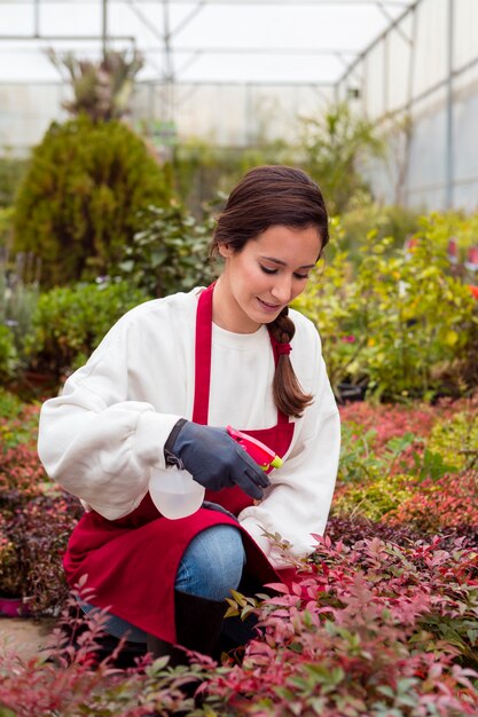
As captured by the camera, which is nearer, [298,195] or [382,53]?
[298,195]

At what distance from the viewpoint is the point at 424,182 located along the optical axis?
17.3m

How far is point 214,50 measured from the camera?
70.5ft

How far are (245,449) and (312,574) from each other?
281 millimetres

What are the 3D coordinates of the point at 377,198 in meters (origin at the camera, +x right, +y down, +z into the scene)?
(2.88, -3.32, 21.11)

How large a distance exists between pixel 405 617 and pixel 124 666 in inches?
47.3

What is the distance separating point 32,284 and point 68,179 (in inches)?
27.7

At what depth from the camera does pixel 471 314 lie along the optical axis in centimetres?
495

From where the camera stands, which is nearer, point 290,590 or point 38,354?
point 290,590

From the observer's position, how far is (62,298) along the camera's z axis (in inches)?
207

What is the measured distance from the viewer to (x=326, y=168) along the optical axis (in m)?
14.9

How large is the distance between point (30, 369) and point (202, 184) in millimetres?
16909

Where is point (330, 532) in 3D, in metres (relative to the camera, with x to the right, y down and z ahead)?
(0.23, 0.44, 2.59)

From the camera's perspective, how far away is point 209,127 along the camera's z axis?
75.8 feet

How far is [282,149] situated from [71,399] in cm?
2056

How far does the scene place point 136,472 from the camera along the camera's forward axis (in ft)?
6.48

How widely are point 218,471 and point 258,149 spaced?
21.6 m

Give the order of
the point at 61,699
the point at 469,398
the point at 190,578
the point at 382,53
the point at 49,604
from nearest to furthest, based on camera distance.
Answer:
the point at 61,699 → the point at 190,578 → the point at 49,604 → the point at 469,398 → the point at 382,53

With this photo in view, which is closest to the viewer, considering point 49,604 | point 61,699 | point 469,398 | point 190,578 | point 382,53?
point 61,699

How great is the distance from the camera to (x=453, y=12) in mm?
15352

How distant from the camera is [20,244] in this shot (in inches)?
250

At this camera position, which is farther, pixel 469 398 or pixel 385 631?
pixel 469 398

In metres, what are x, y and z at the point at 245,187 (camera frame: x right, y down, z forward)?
(0.01, -0.37, 2.21)
